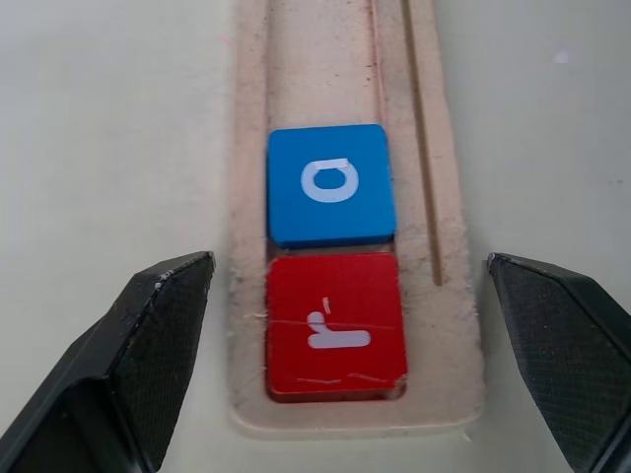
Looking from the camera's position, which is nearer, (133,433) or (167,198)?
(133,433)

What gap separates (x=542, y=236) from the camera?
104 millimetres

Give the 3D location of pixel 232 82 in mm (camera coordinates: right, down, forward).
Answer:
(-24, -46, 114)

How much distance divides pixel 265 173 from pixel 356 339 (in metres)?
0.049

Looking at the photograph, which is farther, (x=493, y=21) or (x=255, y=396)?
(x=493, y=21)

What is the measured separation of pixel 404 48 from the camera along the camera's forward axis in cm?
11.5

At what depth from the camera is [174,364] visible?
78 millimetres

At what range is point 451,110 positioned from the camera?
4.48 inches

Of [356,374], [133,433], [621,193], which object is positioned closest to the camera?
[133,433]

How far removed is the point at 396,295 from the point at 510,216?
0.137ft

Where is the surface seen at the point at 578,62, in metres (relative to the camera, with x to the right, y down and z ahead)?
(0.083, -0.055, 0.120)

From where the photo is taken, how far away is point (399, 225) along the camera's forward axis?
3.96 inches

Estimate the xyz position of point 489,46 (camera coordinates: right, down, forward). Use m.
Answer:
(0.055, -0.060, 0.120)

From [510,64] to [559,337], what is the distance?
8.7 cm

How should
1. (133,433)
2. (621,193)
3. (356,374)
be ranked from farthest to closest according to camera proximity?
(621,193) > (356,374) > (133,433)

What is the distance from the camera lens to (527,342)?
8.3 cm

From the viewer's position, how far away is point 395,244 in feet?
0.326

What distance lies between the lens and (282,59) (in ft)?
0.376

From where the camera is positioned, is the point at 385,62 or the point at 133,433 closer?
the point at 133,433

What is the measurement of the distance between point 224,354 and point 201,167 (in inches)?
2.00

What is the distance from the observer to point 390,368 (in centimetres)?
8.6

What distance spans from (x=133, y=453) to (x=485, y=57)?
13.6 cm

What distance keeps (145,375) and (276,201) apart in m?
0.049
